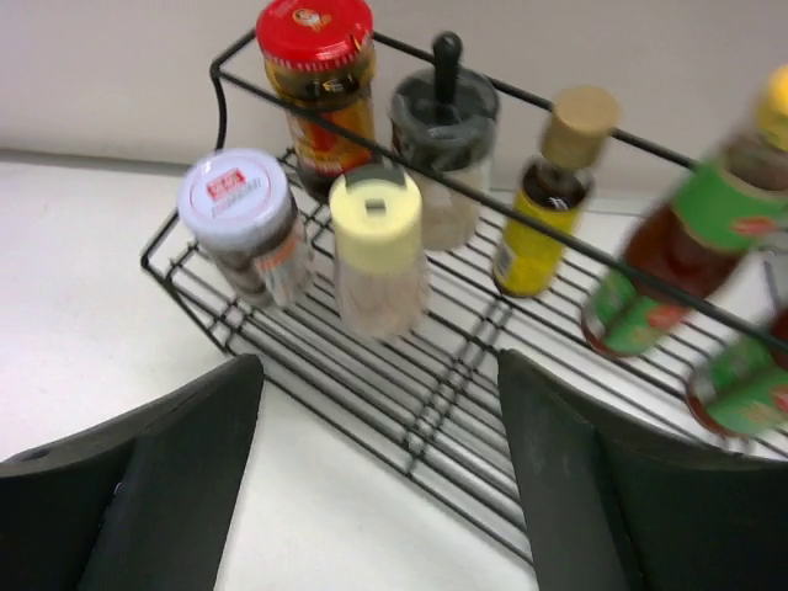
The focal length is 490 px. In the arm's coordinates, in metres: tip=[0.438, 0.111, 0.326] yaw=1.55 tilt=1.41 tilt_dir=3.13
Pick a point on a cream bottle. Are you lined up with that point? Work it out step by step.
Cream bottle: pixel (378, 251)
Spot straight below the gripper: (408, 503)
Offset right in the image ≈ -0.006 m
Offset up in the image ≈ 0.083 m
Image right, in the arm's axes = (cos(yaw), sin(yaw)) = (cos(1.55), sin(1.55)) = (0.021, 1.000)
Image up, in the arm's axes = (-sin(yaw), cos(yaw)) = (-1.000, 0.021)
Move = offset right * image right + offset up * image up = -0.006 * (0.021, 1.000) + 0.083 * (-1.000, 0.021) = (-0.083, -0.004) m
New position = tip + move = (0.438, 0.111) + (-0.083, -0.004) = (0.355, 0.107) m
Distance to move = sqrt((-0.083)^2 + (-0.004)^2) = 0.083 m
Lined up (within 0.02 m)? 0.083 >= 0.02, so no
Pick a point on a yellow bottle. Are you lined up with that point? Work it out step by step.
Yellow bottle: pixel (548, 203)
Spot straight below the gripper: (408, 503)
Offset right in the image ≈ 0.079 m
Offset up in the image ≈ 0.105 m
Image right, in the arm's axes = (cos(yaw), sin(yaw)) = (cos(1.55), sin(1.55)) = (0.021, 1.000)
Image up, in the arm's axes = (-sin(yaw), cos(yaw)) = (-1.000, 0.021)
Move = offset right * image right + offset up * image up = 0.079 * (0.021, 1.000) + 0.105 * (-1.000, 0.021) = (-0.103, 0.081) m
New position = tip + move = (0.438, 0.111) + (-0.103, 0.081) = (0.335, 0.192) m
Distance to move = sqrt((-0.103)^2 + 0.081^2) = 0.131 m
Lined up (within 0.02 m)? 0.131 >= 0.02, so no
